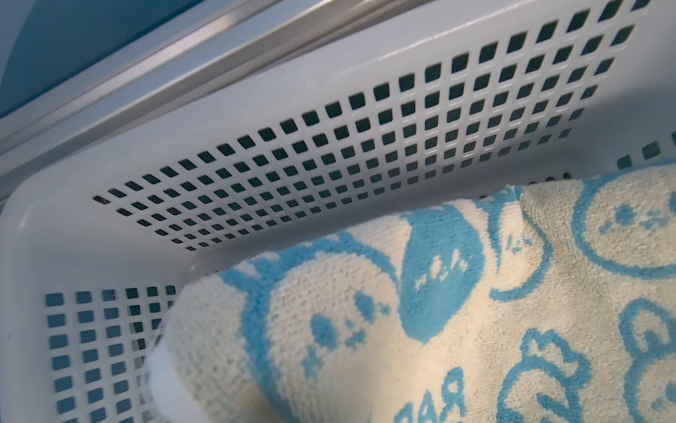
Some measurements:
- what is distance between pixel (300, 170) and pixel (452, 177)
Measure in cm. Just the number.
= 10.1
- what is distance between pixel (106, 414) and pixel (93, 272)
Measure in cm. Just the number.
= 7.6
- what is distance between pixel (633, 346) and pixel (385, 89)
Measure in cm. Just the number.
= 14.4
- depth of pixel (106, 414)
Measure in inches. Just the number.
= 6.7
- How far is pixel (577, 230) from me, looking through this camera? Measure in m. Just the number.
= 0.134
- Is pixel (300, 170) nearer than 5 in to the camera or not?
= no
